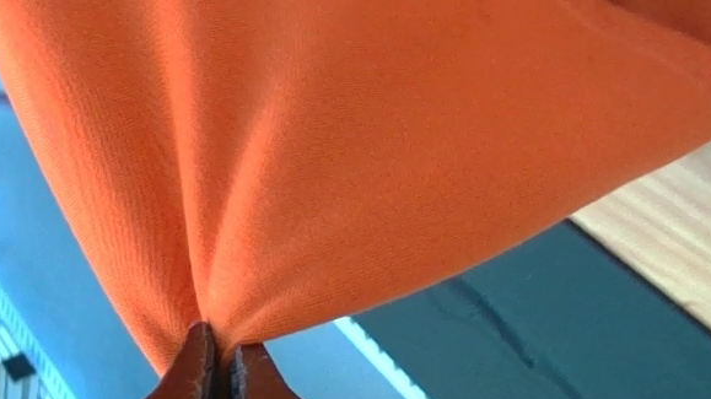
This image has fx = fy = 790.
Operator: Judge whether pixel (538, 268) lies more than 500 millimeters away from the camera. Answer in JSON.
Robot: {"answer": false}
Operator: Find the depth of pixel (678, 120). [millimeters] Answer in JSON.
Robot: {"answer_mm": 216}
Operator: Find the depth of pixel (328, 197). [millimeters] Answer in JSON.
Robot: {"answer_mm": 150}
Operator: Between pixel (564, 226) and pixel (539, 97), which is further from where the shot was taken? Answer in JSON.
Robot: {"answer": "pixel (564, 226)"}
